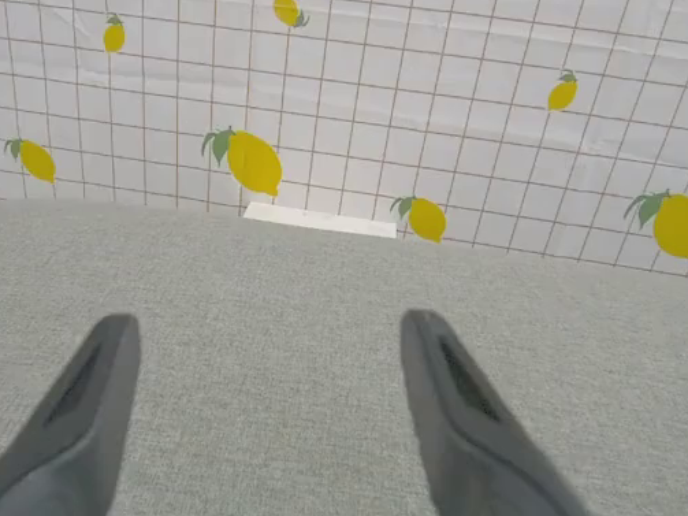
The distance between the camera and point column 283, row 409 comes out to 289 mm.
The distance between the camera and point column 665, row 455 comes out to 298 mm.
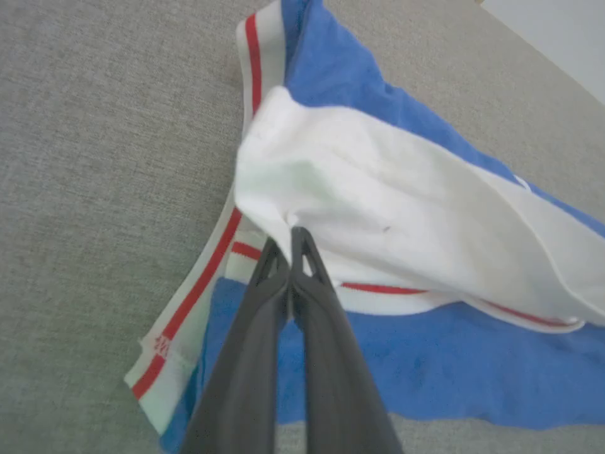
The distance between the camera and point column 186, row 185 comes out to 131 mm.
The distance between the camera and point column 426, row 58 comes out to 229 mm.
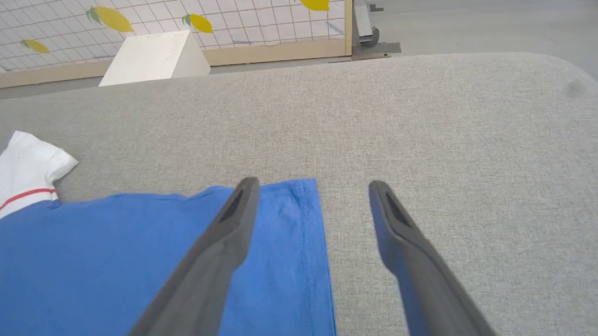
The distance between the camera and point column 126, row 250 comes out to 251 mm.
The distance between the camera and point column 242, row 123 comes out to 315 mm.
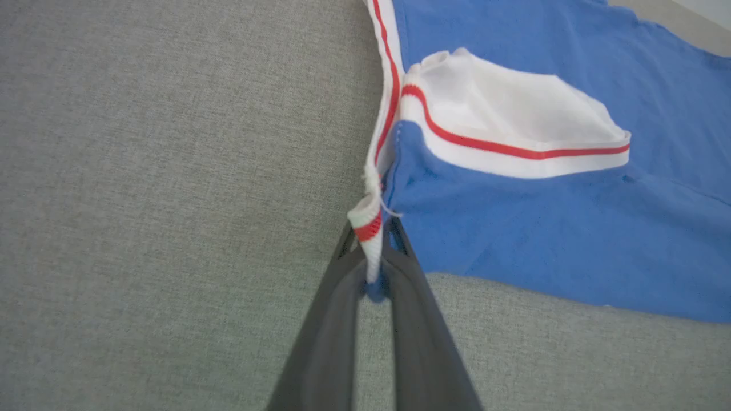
The distance between the camera and point column 450, row 241 comes out to 146 mm.
The distance between the camera and point column 252, row 165 comes out to 148 mm.
